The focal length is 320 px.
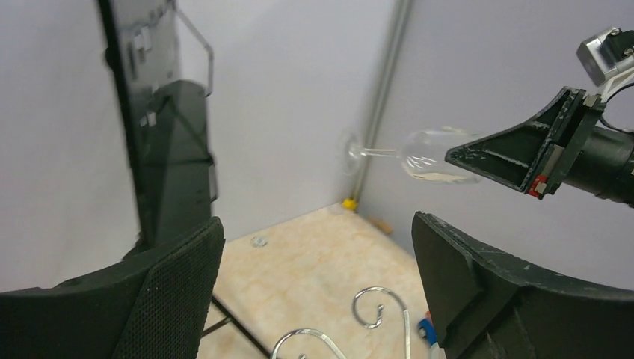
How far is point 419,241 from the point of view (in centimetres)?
13.9

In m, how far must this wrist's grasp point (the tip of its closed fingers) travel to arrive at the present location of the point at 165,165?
0.17

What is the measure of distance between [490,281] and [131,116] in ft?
0.57

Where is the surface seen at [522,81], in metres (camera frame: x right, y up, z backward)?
(0.428, 0.211, -0.685)

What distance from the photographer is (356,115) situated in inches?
37.63

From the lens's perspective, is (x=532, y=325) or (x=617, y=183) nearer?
(x=532, y=325)

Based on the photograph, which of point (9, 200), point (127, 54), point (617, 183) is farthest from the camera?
point (9, 200)

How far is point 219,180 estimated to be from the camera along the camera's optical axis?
744 millimetres

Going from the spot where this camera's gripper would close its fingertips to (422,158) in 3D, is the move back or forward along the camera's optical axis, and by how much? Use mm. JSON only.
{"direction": "forward", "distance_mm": 231}

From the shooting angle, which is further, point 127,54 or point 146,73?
point 146,73

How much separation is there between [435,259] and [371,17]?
2.704ft

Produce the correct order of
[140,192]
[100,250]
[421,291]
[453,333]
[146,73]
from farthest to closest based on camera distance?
[421,291] > [100,250] > [146,73] > [140,192] > [453,333]

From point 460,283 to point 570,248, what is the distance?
2.575 feet

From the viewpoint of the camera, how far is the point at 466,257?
9.6 centimetres

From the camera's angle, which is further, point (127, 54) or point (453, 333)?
point (127, 54)

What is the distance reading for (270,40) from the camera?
26.14 inches

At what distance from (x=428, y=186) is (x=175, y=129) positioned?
2.466ft

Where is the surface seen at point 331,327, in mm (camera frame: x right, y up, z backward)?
(20, -312, -681)

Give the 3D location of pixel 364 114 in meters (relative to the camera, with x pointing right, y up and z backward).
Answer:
(0.127, 0.197, -0.975)

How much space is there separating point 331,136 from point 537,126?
2.157ft

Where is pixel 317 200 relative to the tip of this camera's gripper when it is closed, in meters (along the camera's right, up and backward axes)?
(-0.015, -0.045, -0.869)

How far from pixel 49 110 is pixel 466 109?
82.8 cm

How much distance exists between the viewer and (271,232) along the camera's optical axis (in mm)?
910

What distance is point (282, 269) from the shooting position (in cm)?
79.8

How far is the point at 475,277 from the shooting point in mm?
91

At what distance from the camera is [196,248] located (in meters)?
0.11

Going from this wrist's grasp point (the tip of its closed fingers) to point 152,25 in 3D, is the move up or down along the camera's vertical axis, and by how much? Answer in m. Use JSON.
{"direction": "up", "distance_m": 0.146}
